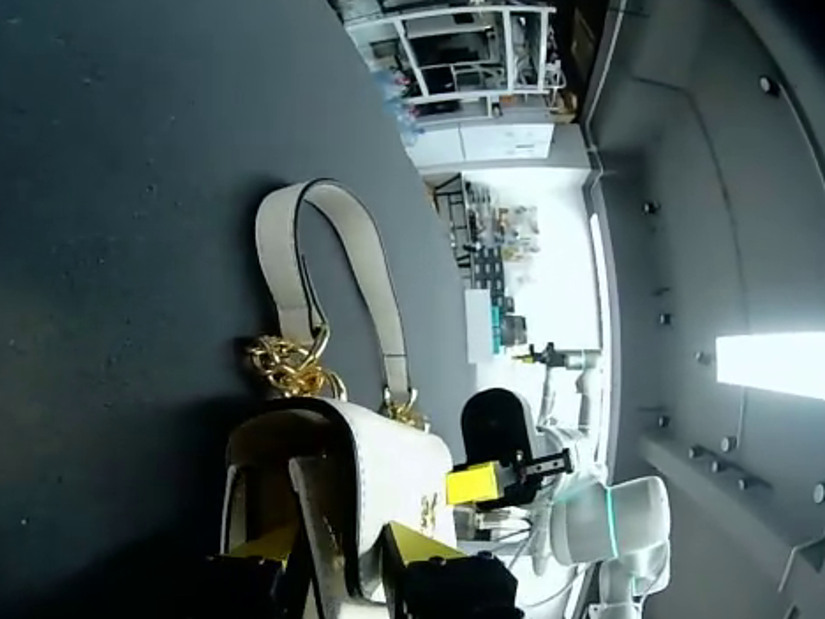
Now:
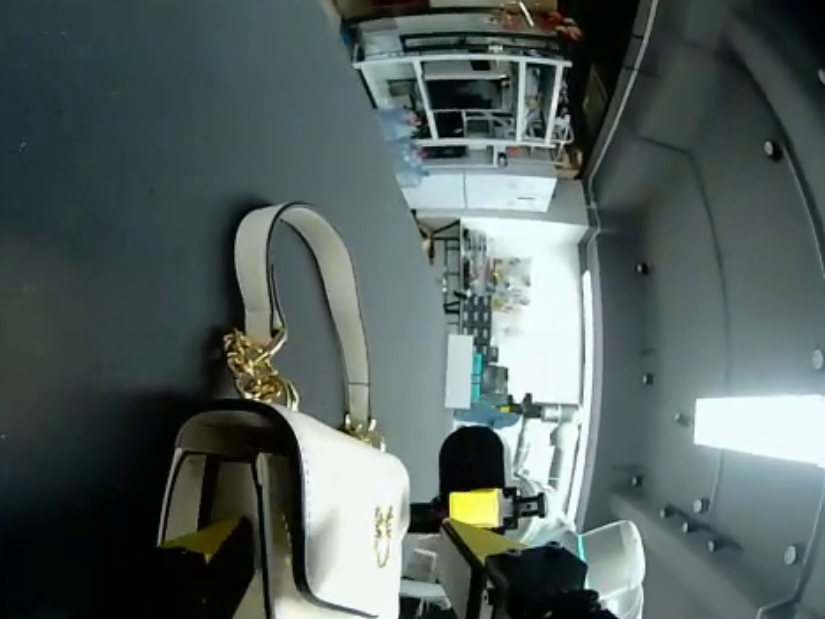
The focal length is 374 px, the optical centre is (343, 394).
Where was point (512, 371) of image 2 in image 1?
[529, 319]
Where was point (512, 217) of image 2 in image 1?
[512, 166]
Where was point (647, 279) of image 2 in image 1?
[655, 218]
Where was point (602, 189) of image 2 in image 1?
[600, 131]
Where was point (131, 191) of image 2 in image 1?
[138, 189]
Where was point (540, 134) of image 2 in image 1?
[532, 82]
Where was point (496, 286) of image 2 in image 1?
[504, 236]
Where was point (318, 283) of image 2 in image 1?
[342, 257]
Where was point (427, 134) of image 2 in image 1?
[417, 92]
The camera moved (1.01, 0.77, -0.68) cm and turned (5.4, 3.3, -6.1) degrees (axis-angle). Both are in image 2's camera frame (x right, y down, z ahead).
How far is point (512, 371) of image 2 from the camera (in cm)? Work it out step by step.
Same point in image 1: (529, 319)
Lens distortion: too large to triangulate
Depth by eye: about 512.6 cm
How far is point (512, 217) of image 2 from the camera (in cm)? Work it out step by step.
Same point in image 1: (512, 166)
Lens distortion: too large to triangulate
Depth by eye: about 450.2 cm
